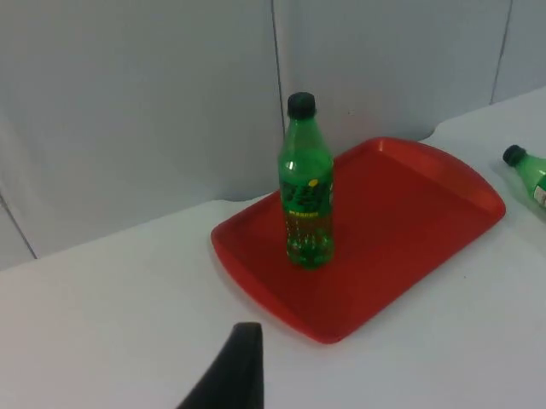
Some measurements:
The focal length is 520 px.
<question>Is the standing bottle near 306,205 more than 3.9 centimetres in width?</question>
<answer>Yep</answer>
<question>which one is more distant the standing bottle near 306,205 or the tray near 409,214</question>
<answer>The tray</answer>
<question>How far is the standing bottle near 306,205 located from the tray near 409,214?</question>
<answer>21.7 centimetres</answer>
